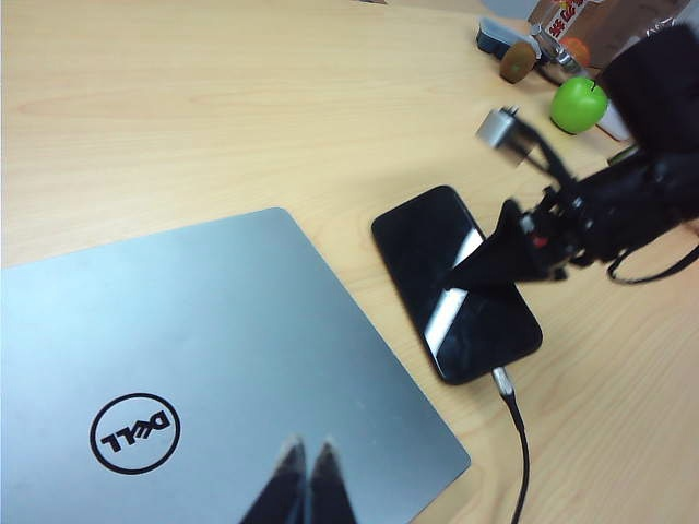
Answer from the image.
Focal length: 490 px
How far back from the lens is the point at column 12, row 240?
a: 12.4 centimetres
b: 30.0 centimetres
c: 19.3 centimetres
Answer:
b
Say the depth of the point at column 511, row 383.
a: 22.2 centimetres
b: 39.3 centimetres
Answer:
b
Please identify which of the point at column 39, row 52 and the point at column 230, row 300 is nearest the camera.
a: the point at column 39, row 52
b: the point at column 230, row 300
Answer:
b
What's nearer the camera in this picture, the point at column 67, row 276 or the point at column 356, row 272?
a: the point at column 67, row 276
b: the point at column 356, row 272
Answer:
a
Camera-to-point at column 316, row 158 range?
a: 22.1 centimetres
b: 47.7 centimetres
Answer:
b
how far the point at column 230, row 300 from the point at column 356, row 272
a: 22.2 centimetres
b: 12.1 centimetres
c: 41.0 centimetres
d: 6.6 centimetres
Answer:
b
